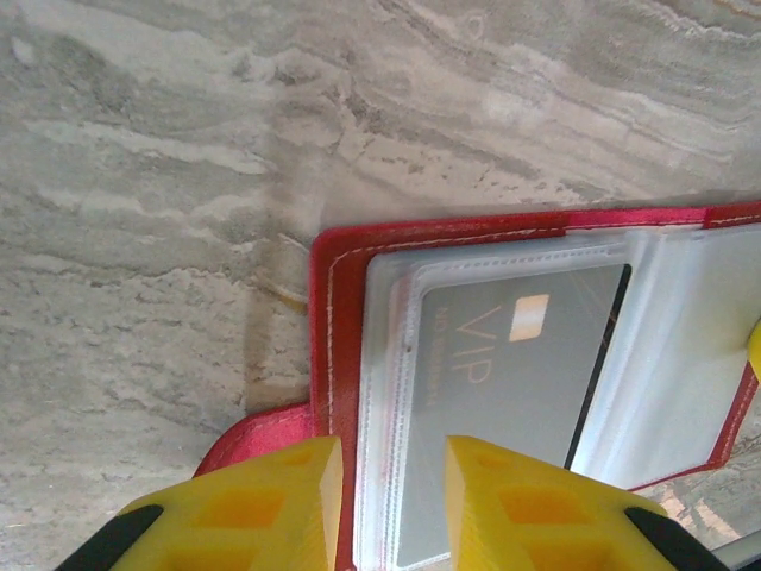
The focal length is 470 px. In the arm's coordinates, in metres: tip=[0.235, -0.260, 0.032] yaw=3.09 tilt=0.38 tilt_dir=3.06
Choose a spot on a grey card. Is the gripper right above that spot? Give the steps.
Grey card: pixel (513, 357)
Where the gripper would land: (368, 415)
Gap right in the image ≈ 0.036 m
Gap up in the image ≈ 0.008 m
Image right, in the arm's axes = (cos(yaw), sin(yaw)) = (cos(3.09), sin(3.09)) = (-0.999, 0.052)
Image up, in the arm's axes = (-sin(yaw), cos(yaw)) = (-0.052, -0.999)
Move = gap right × image right + gap up × image up = 0.036 × (-0.999, 0.052) + 0.008 × (-0.052, -0.999) = (-0.036, -0.006) m
Goal = tip + move = (0.235, -0.260) + (-0.036, -0.006) = (0.199, -0.266) m
Distance to move = √((-0.036)² + (-0.006)²) = 0.036 m
Lined up (within 0.02 m)? 0.036 ≥ 0.02, so no
